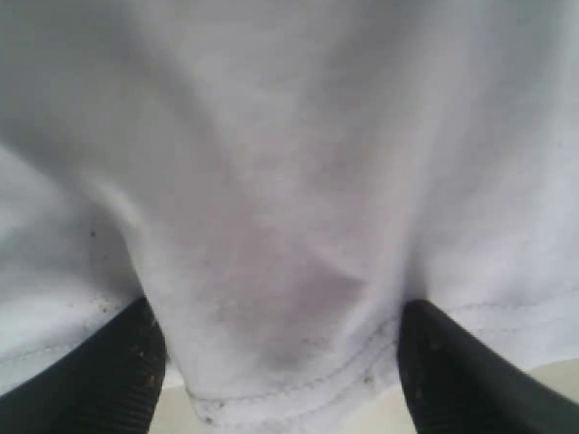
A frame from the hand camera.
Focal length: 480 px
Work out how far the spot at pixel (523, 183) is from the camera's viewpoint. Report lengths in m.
Close to 0.129 metres.

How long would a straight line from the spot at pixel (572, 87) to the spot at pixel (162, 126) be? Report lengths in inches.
It comes to 3.9 inches.

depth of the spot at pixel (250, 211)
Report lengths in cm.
About 12.1 centimetres.

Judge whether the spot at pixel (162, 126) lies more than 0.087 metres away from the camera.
yes

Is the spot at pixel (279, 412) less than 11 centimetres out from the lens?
no

